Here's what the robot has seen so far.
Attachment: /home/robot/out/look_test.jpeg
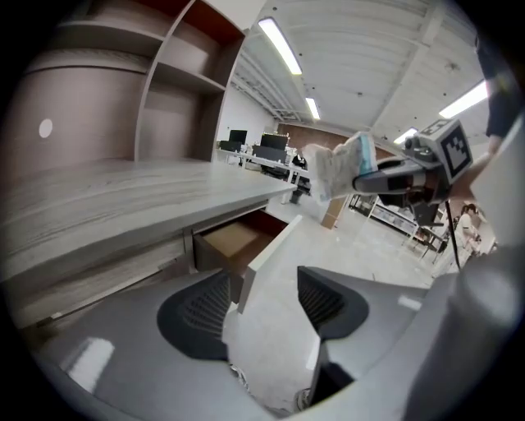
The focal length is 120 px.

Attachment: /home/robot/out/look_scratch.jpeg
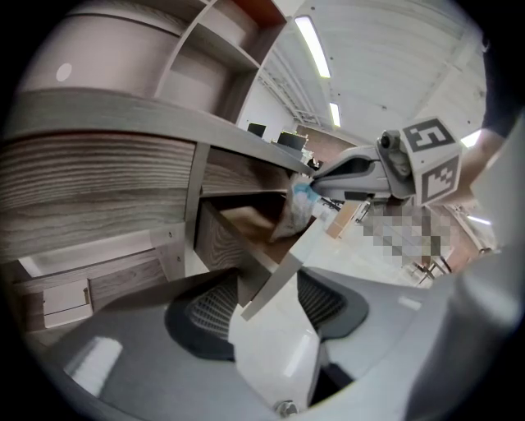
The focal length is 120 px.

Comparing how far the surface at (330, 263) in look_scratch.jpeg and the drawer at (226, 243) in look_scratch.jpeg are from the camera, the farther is the surface at (330, 263) in look_scratch.jpeg.
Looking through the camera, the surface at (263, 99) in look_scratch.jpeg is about 3.1 m away.
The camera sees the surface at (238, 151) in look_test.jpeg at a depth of 2.9 m.
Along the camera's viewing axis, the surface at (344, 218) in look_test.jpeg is 2.6 m out.
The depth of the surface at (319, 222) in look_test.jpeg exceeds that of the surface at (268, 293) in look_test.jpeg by 1.3 m.
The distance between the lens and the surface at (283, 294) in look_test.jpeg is 0.8 m.
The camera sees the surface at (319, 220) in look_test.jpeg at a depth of 2.2 m.
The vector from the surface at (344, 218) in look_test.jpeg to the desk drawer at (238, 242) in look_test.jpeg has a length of 3.1 m.
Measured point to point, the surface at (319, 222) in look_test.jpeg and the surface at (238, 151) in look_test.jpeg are 2.5 m apart.
